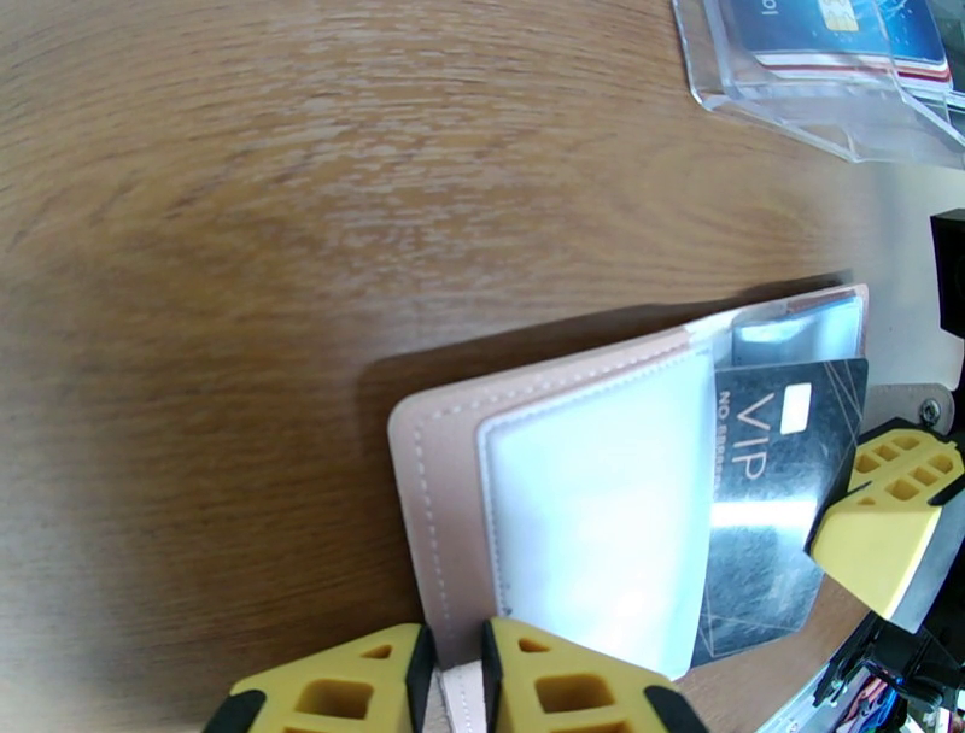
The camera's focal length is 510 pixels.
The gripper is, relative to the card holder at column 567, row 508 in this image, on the left.
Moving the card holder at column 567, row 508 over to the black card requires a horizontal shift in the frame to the right.
